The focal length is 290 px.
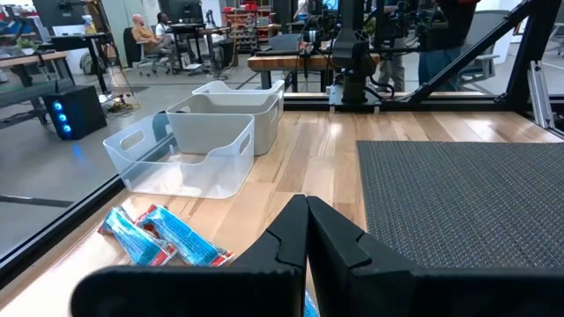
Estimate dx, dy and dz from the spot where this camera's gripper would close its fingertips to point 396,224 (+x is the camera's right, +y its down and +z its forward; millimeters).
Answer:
(125, 57, 234)

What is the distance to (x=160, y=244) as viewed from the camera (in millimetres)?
308

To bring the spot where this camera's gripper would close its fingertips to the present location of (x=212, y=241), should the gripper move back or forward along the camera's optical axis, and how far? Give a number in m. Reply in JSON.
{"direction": "forward", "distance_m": 0.225}

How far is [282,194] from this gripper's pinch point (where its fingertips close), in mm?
305

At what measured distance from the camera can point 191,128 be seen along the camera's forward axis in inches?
20.26

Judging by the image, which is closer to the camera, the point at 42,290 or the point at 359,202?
the point at 42,290

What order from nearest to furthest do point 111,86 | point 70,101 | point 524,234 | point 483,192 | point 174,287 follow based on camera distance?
point 174,287
point 524,234
point 483,192
point 70,101
point 111,86

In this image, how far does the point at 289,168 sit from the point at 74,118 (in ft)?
11.75

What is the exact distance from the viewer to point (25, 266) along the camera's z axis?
12.41 inches

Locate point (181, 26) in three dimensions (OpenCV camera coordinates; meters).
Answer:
(-1.743, -2.272, 4.793)

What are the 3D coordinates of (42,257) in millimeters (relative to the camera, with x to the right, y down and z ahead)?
(-276, 110, 322)

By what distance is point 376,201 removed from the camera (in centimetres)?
38.6

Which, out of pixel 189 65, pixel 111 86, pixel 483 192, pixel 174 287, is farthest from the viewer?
pixel 189 65

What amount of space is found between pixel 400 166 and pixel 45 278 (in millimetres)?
487

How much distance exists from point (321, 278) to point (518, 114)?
793 millimetres

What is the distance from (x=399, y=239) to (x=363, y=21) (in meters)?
0.54

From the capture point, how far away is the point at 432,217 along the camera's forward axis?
0.35 m

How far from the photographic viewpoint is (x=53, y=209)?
6.550 feet

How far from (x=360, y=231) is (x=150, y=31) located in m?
5.70

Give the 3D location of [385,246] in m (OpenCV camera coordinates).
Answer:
(0.024, 0.020, 0.067)

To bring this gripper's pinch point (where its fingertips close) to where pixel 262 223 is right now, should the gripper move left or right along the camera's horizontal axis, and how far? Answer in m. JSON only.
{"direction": "left", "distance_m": 0.038}

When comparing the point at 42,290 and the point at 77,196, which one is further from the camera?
the point at 77,196

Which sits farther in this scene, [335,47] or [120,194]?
[335,47]

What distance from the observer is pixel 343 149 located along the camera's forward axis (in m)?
0.54

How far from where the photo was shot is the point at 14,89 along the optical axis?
3.02 m

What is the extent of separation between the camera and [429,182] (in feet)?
1.37

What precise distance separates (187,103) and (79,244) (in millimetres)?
339
